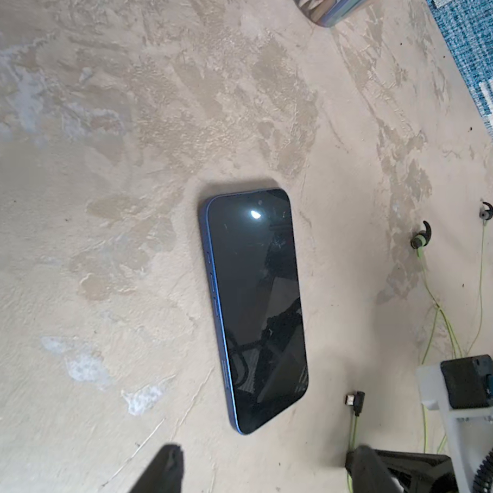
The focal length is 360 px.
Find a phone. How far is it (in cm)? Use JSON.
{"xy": [245, 221], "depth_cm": 23.1}
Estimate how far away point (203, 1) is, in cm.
21.8
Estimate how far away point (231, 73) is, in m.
0.232
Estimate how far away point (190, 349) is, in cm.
21.2
